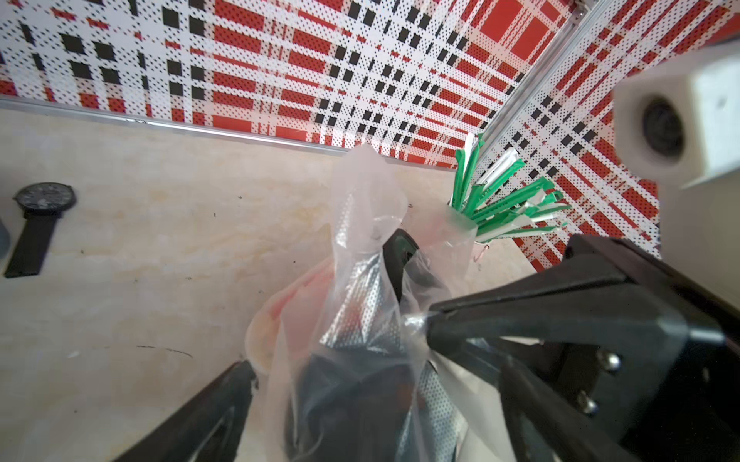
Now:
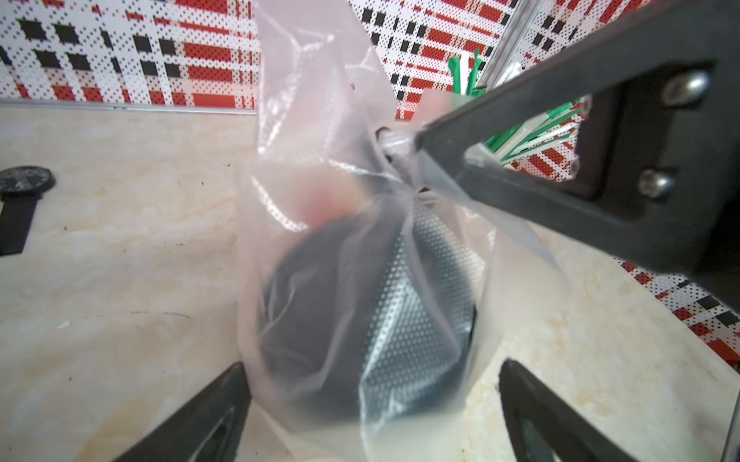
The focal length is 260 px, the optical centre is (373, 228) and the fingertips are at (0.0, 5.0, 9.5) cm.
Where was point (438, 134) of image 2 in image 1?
[446, 325]
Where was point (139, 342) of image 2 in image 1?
[142, 378]
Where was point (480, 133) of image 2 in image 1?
[477, 333]
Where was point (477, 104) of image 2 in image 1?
[474, 307]
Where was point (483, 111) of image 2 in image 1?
[478, 323]
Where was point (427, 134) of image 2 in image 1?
[437, 321]
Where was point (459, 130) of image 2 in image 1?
[461, 328]
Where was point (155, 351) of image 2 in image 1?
[157, 389]
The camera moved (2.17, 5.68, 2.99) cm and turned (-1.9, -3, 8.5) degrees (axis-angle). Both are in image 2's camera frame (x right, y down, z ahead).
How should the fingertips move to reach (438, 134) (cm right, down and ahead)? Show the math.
Same point in image 1: (446, 325)
Lens distortion: small
With the camera's turn undone = (446, 325) rotated by (1.9, 3, -8.5) degrees = (473, 304)
Shift in y = 304 − 134 = 170 px
Pixels from centre = 304 − 228 = 76 px
Depth = (focal length × move down − pixels from centre × move ahead) / shift = (260 × 5.68 − 76 × 2.99) / 170 = (1476.8 − 227.24) / 170 = 1249.56 / 170 = 7.4 cm
Right of the camera ≈ 1.8 cm
Down from the camera ≈ -2.5 cm
Offset = (right, down, depth) − fingertips = (1.8, -2.5, 7.4) − (0.0, 5.0, 9.5) = (1.8, -7.5, -2.1) cm
Is that point where the fingertips would close? no
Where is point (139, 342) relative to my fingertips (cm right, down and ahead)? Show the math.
Same point in image 1: (142, 378)
Lens distortion: small
With the camera's turn undone = (142, 378) rotated by (1.9, 3, -8.5) degrees = (192, 390)
Shift in x = 192 − 139 = 53 px
Pixels from centre = 192 − 373 = -181 px
Depth = (focal length × move right − pixels from centre × move ahead) / shift = (260 × 2.17 − (-181) × 2.99) / 53 = (564.2 − (-541.19)) / 53 = 1105.39 / 53 = 20.9 cm
Right of the camera ≈ -19.0 cm
Down from the camera ≈ 8.6 cm
Offset = (right, down, depth) − fingertips = (-19.0, 8.6, 20.9) − (0.0, 5.0, 9.5) = (-19.0, 3.6, 11.4) cm
Is that point where the fingertips would close? no
